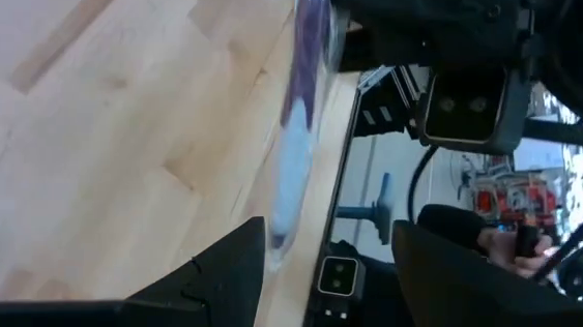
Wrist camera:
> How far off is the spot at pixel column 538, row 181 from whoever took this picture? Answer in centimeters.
Its depth is about 358.1 cm.
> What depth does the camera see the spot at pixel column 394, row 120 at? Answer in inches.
Maybe 28.6 in.
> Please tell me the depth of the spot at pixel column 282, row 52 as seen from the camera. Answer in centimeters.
Estimated at 38.5 cm.
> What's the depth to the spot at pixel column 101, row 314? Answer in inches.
About 1.4 in.
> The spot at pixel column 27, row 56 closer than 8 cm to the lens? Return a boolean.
false
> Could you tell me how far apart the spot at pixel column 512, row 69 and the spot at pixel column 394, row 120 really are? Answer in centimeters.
Somewhere around 56.1 cm.
